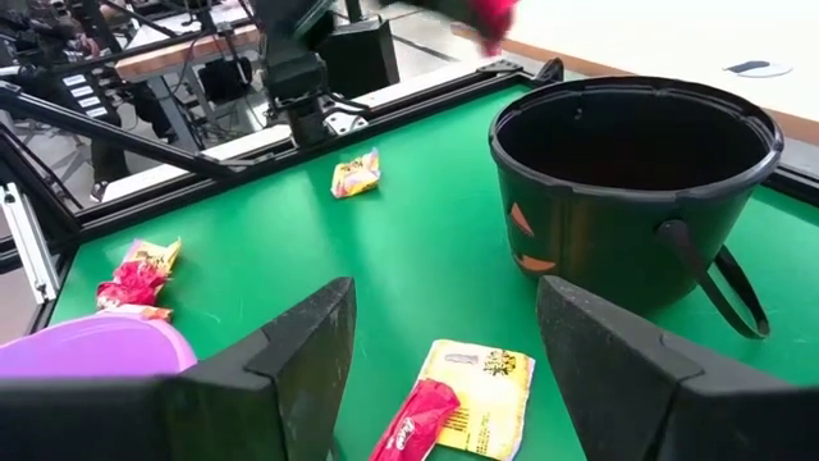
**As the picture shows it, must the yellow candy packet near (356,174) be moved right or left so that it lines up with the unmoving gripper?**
right

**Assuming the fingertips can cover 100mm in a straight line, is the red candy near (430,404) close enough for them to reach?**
no

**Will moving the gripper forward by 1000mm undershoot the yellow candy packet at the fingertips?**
no

